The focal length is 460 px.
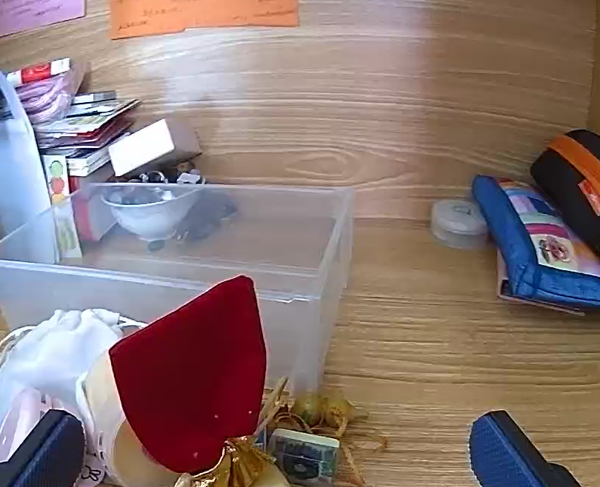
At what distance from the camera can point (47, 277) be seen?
265 mm

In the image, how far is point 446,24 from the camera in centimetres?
40.9

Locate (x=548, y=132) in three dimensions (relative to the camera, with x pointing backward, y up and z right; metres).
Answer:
(-0.436, 0.125, 0.269)

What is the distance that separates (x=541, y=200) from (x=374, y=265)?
0.173 metres

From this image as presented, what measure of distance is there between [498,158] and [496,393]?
28.4 cm

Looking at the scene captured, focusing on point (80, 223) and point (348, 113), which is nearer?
point (80, 223)

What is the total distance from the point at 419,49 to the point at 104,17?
341 mm

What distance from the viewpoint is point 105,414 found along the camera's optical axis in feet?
0.578

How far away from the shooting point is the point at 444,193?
485mm

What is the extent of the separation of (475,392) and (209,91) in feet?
1.276

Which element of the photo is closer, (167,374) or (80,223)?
(167,374)

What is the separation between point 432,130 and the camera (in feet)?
1.506

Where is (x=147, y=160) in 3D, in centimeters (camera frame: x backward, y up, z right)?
(-43.0, 8.4, -14.9)

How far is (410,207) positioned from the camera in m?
0.497

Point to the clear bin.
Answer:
[321, 278]

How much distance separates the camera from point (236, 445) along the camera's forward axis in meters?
0.172

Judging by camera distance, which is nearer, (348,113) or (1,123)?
(1,123)

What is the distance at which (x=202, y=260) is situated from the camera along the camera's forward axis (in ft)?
1.374
